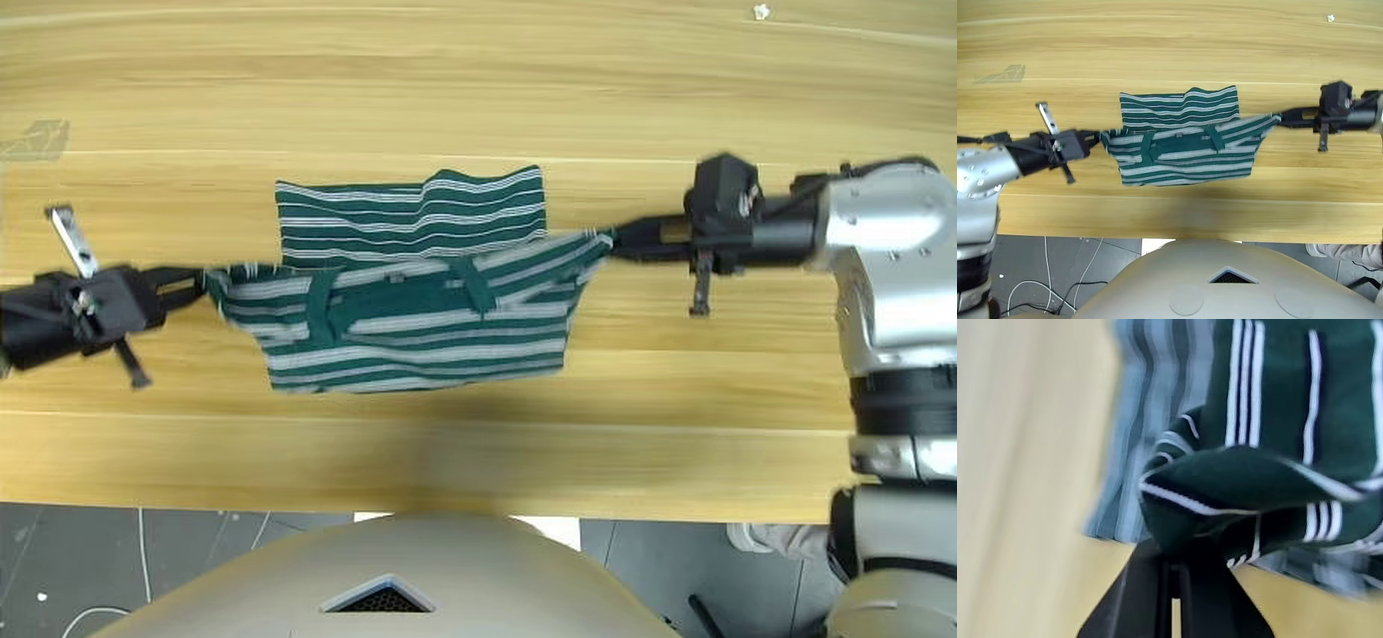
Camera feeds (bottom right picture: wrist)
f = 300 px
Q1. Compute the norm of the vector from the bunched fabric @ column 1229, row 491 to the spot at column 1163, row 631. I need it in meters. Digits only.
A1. 0.034

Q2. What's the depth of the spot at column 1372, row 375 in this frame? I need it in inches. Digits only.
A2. 6.4

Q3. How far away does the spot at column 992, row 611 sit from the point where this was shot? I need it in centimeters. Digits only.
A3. 30.1

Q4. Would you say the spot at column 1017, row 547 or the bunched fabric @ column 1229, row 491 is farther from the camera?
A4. spot at column 1017, row 547

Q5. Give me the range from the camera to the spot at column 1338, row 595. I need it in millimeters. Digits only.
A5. 147

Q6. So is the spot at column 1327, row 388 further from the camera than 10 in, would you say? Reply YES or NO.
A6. NO

